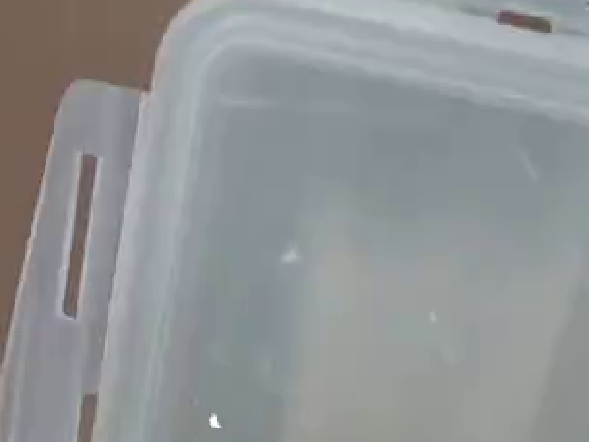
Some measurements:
<question>Tell me if the surface at (516, 419) is nearer to the camera than 700mm.</question>
<answer>Yes.</answer>
<question>Depth of the surface at (341, 150) from the viewer?</question>
<answer>253mm.</answer>
<question>The surface at (295, 423) or the surface at (336, 84): which one is farther away from the camera?</question>
<answer>The surface at (295, 423).</answer>
